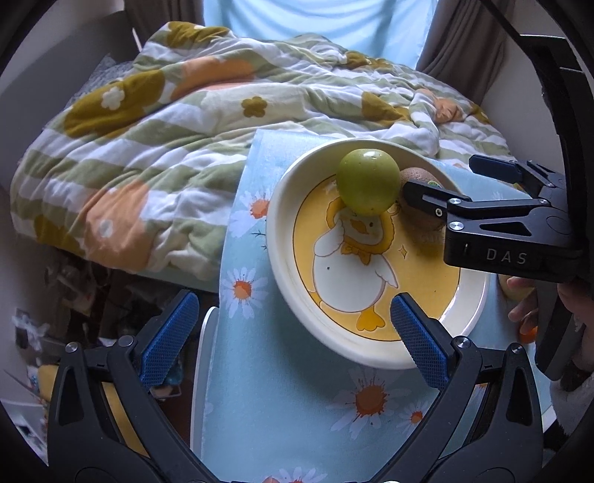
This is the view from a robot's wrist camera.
Input: Need the farther of the point at <190, 282> and the plate seen at <281, 260> from the camera.
A. the point at <190, 282> B. the plate seen at <281, 260>
Output: A
Input: Camera-to-point at <309, 152> range?
A. 33.7 centimeters B. 18.5 centimeters
Output: B
Input: Can you tell me whether the point at <374, 287> or the point at <239, 101> is closer to the camera?
A. the point at <374, 287> B. the point at <239, 101>
Output: A
Input: please estimate depth for the point at <283, 187>
A. 10.2 centimeters B. 16.7 centimeters
Output: B
Input: Distance of the plate seen at <281, 260> relative to the apple seen at <367, 181>?
A. 4.0 centimeters B. 8.5 centimeters C. 0.9 centimeters D. 1.9 centimeters
Output: B
Input: For the log: distance between the point at <225, 412> and the point at <190, 282>?
A. 36.1 centimeters B. 58.9 centimeters
Output: A
Input: How far away from the viewer does the point at <425, 289> sit?
A. 11.7 centimeters B. 16.7 centimeters
Output: B
